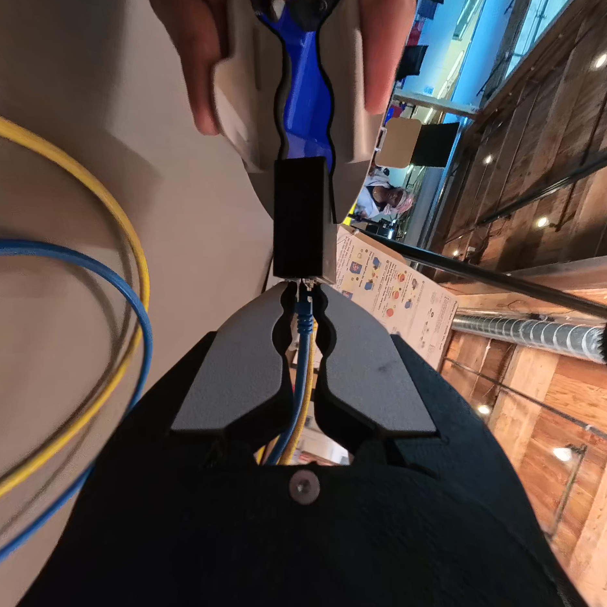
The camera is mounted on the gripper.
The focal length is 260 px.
sensor-to-surface at [307, 482] distance: 5.2 cm
estimated depth of the surface at [246, 346]: 8.9 cm
Distance (the surface at [246, 346], the surface at [326, 376]): 2.9 cm
estimated depth of the surface at [326, 376]: 7.8 cm
the surface at [400, 424] or the surface at [34, 15] in front: The surface at [400, 424]
depth of the surface at [209, 70]: 9.8 cm
the surface at [237, 325] distance from viewpoint: 9.8 cm
3D dist the surface at [237, 325] to the surface at [34, 15]: 13.6 cm
